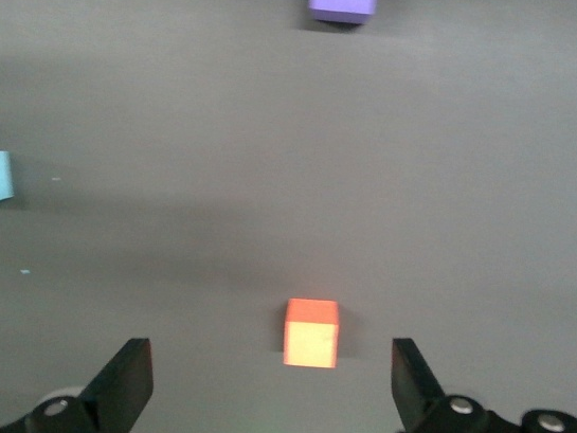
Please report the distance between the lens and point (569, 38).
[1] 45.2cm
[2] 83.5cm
1
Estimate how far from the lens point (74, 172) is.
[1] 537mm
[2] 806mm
1
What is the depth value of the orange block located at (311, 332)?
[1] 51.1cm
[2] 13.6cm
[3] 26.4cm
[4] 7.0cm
1
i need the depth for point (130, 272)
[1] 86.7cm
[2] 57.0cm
2
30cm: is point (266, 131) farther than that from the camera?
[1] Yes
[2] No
1
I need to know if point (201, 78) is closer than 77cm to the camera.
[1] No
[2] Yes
2
